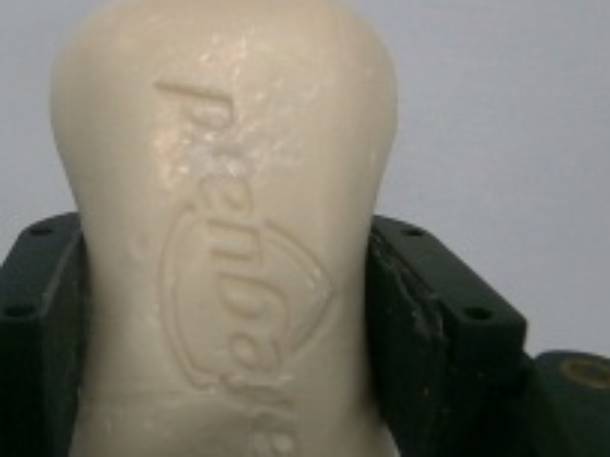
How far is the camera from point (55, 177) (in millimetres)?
182

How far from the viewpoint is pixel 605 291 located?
212 millimetres

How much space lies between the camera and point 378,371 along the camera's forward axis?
9.7 cm

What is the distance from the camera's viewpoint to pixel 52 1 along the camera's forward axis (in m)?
0.195

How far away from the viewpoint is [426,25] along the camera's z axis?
0.722ft

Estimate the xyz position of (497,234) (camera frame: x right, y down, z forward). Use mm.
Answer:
(56, 2, 209)

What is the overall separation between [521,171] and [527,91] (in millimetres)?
27

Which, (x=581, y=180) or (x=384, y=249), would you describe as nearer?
(x=384, y=249)

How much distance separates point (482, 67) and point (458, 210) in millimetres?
48

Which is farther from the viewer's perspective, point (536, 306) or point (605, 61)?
point (605, 61)

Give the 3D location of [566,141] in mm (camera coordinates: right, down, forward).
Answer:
(79, -26, 221)

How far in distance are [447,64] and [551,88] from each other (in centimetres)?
3.4

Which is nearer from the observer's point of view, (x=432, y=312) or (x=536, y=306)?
(x=432, y=312)

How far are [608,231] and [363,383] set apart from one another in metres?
0.148

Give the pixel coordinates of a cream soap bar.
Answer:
[231,294]

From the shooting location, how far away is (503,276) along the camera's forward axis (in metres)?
0.206

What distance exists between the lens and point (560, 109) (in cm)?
22.4

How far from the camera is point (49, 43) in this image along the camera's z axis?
192 mm
